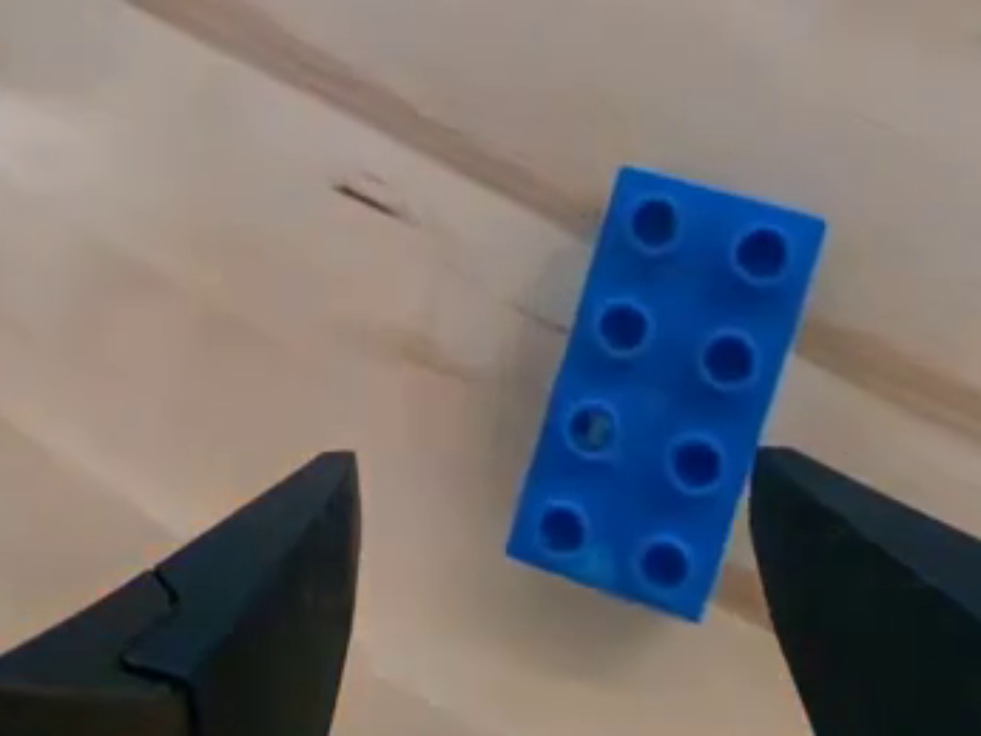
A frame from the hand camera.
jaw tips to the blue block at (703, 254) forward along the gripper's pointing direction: 3.6 cm
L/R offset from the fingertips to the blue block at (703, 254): 2.3 cm to the right
